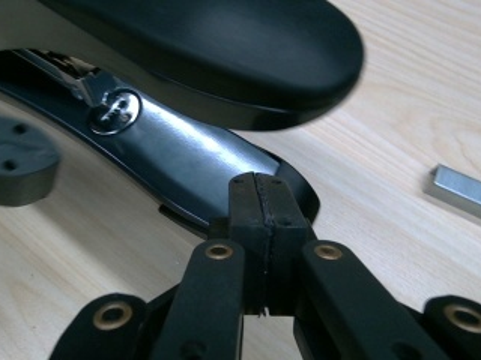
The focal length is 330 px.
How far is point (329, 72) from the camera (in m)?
0.063
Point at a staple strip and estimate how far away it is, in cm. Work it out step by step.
Location: (469, 194)
Opposite edges: (463, 210), (476, 181)
Apparent size = sqrt((476 - 463)**2 + (210 - 181)**2) = 32 px
Real size ~ 1.4 cm
Depth = focal length * real size / apparent size = 330 * 1.4 / 32 = 14.4 cm
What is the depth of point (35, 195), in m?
0.088
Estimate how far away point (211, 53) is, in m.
0.064
